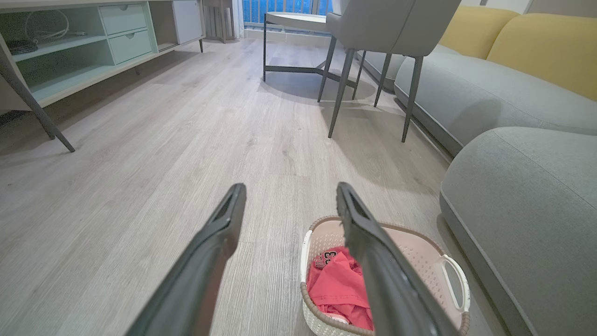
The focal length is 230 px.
> Which has the larger distance to the camera, the spot at pixel (x=326, y=199) or the spot at pixel (x=532, y=172)?
The spot at pixel (x=326, y=199)
> Please tell me the depth of the spot at pixel (x=307, y=210) as seen from the camera.
Approx. 74.6 centimeters
> Which one is more distant from the lens: the spot at pixel (x=152, y=101) or the spot at pixel (x=50, y=86)?
The spot at pixel (x=152, y=101)
> Tell me the distance from the viewpoint to the spot at pixel (x=208, y=70).
Approx. 185.9 centimeters
> Tell me the distance between the spot at pixel (x=195, y=193) and the spot at pixel (x=326, y=199).
Approx. 45.0 centimeters
> What is the true 3D distance from the spot at pixel (x=152, y=101) to the spot at pixel (x=50, y=86)?
Approx. 44.4 centimeters
> How much is the distance from the spot at pixel (x=532, y=172) to the spot at pixel (x=208, y=70)?
Approx. 200.7 centimeters
> For this image, is the spot at pixel (x=195, y=193) less than 41 centimeters away from the camera? True or false?
False
